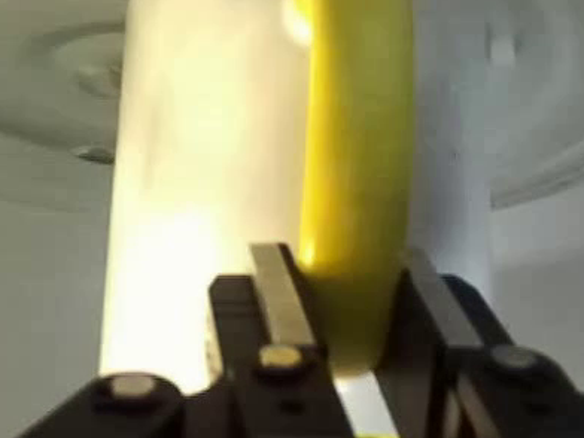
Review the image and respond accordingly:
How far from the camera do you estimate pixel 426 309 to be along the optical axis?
149 mm

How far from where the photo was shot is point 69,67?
286mm

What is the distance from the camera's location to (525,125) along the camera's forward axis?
30.7cm

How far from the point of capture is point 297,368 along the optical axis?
0.125 metres

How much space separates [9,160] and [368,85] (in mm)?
240

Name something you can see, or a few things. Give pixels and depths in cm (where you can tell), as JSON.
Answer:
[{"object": "yellow handle", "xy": [359, 102], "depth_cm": 15.7}, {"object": "white mug", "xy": [194, 113]}]

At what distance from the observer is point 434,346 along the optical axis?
0.144 meters

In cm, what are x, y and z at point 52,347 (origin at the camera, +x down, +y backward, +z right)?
(5.4, -42.0, -10.1)

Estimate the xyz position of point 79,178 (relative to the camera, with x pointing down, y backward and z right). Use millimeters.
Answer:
(-16, -386, -82)

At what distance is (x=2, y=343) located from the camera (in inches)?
16.02

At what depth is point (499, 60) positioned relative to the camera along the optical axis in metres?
0.268

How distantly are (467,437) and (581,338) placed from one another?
23.8cm

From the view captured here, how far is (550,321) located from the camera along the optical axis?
0.370 metres
